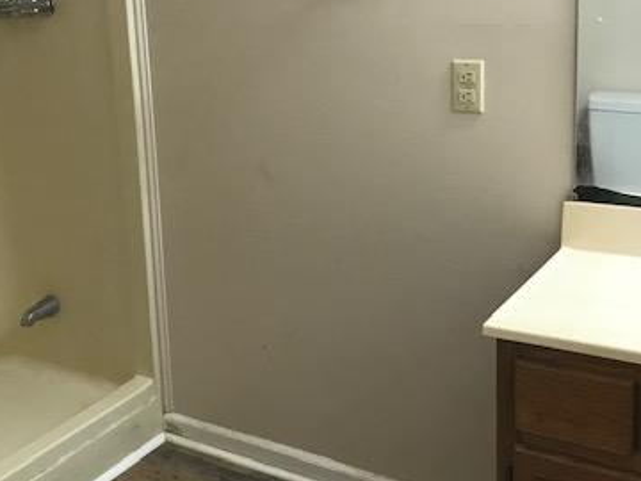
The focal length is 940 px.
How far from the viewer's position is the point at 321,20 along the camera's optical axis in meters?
2.15

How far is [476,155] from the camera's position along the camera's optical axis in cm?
206

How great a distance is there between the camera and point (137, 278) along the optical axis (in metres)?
2.65

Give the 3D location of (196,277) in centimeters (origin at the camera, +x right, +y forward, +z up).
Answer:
(-34, 257, -10)

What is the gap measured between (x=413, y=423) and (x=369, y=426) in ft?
0.41

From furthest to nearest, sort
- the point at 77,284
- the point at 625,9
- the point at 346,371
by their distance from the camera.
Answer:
the point at 77,284 > the point at 346,371 > the point at 625,9

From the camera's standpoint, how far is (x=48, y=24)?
260 centimetres

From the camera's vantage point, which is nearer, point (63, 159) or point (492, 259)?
point (492, 259)

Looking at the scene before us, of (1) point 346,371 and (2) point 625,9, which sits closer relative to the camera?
(2) point 625,9

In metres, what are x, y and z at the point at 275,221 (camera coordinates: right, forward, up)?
(-0.11, 2.38, 0.05)

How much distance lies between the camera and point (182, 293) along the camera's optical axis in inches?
103

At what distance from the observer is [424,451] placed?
91.6 inches

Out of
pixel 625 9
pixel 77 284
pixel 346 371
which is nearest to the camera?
pixel 625 9

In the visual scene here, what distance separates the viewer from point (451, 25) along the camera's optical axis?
2.00 m

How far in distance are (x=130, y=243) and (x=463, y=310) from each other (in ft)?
3.20

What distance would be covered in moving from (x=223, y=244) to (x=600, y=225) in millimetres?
983

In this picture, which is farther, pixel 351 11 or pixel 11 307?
pixel 11 307

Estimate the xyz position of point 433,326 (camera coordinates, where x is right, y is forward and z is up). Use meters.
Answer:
(0.26, 2.23, -0.20)

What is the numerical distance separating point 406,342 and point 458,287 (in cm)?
20

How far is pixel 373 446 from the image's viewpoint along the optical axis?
240cm

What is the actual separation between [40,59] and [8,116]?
0.77ft

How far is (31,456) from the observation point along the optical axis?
2.30m

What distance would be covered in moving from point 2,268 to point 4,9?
0.83 m
